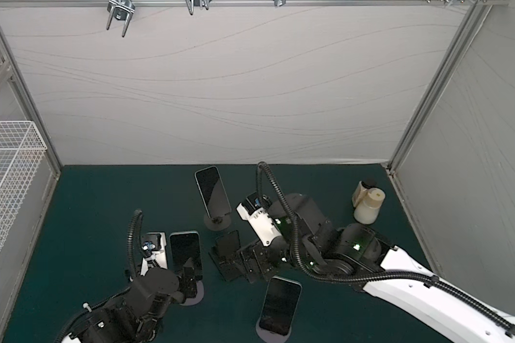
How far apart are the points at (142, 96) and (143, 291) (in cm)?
70.4
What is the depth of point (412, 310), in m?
0.463
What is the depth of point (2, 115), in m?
0.960
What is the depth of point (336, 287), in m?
0.493
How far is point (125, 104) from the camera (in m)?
1.079
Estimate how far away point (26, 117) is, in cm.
107.6
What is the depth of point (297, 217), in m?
0.508
